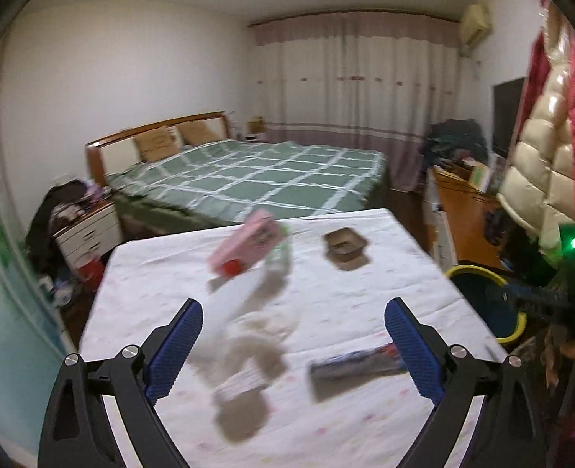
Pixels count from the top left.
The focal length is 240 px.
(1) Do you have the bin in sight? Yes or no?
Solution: Yes
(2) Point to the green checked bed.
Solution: (255, 178)
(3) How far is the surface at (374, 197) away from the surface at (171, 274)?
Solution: Approx. 131.2 cm
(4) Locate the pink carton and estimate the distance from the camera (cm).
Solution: (247, 247), 35.3 cm
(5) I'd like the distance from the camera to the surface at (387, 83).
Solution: Approx. 236.3 cm
